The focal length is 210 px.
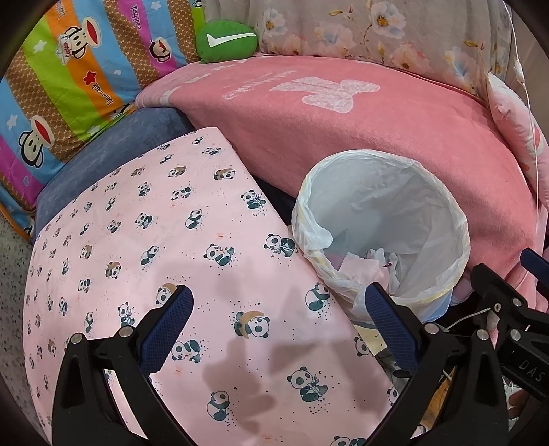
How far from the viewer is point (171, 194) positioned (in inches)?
12.03

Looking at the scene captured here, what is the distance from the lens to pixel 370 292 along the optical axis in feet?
0.329

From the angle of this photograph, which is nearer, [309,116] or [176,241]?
[176,241]

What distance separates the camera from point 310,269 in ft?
0.699

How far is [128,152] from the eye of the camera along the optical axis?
0.537 metres

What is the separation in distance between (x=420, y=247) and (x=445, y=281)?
0.483 feet

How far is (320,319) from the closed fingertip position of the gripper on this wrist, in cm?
8.3

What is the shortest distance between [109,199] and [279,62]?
0.786 m

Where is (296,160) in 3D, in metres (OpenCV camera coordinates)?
(0.037, -0.138, 0.436)

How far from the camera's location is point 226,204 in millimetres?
279

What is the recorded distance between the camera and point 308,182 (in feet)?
0.876

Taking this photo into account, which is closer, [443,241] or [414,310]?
[414,310]

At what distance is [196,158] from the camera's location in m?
0.358

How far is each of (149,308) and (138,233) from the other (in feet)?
0.406

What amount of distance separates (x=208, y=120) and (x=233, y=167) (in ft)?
1.066

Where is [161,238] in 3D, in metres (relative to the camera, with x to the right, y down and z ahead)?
(-0.158, 0.019, 0.253)

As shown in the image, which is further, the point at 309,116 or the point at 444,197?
the point at 309,116

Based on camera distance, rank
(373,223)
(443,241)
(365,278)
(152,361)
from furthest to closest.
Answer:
(373,223) → (365,278) → (443,241) → (152,361)

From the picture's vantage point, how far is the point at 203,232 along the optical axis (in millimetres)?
253

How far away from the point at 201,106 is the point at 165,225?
0.425m

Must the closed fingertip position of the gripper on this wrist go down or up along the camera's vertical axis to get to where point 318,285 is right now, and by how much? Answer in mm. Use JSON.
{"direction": "down", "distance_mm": 25}

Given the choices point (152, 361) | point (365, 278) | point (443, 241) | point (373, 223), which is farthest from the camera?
point (373, 223)

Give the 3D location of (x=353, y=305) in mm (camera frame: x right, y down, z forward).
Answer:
(67, 73, 174)

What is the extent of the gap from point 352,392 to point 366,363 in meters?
0.031

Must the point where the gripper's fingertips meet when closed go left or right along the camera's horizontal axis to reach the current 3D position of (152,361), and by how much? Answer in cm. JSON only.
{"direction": "left", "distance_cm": 4.6}

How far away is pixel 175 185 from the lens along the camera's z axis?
31.8cm

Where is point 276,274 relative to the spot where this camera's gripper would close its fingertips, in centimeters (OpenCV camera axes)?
(-0.3, 1.6, 8.3)
